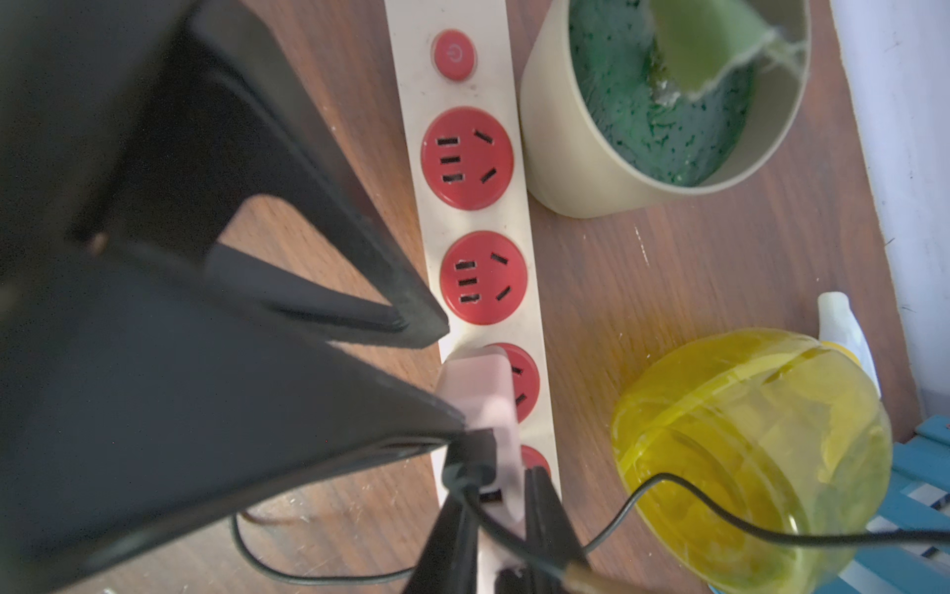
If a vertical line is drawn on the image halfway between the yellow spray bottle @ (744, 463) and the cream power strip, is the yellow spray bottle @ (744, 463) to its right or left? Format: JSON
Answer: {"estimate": "right"}
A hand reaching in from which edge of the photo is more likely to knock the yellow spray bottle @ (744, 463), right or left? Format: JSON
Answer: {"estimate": "right"}
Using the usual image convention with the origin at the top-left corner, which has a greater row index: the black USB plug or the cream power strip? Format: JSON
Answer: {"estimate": "the black USB plug"}
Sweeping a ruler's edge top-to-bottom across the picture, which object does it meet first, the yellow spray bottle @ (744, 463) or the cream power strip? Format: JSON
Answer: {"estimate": "the cream power strip"}
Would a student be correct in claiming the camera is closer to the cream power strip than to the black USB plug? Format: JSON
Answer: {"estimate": "no"}
